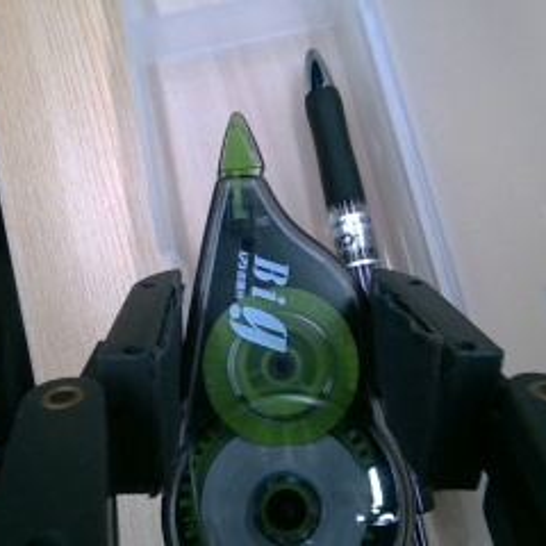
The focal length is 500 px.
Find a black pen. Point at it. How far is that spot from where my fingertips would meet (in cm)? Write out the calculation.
Where the fingertips would meet: pixel (272, 301), depth ≈ 11.2 cm
Black pen: pixel (349, 221), depth ≈ 14.3 cm
Ahead = object depth − fingertip depth = 14.3 − 11.2 = 3.1 cm
Right of the fingertips ≈ 2.5 cm
Down from the fingertips ≈ -2.1 cm
Straight-line distance = √(ahead² + right² + down²) = √(3.1² + 2.5² + (-2.1)²) = 4.5 cm
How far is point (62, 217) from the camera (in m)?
0.161
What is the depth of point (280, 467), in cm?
8.3
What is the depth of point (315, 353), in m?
0.088
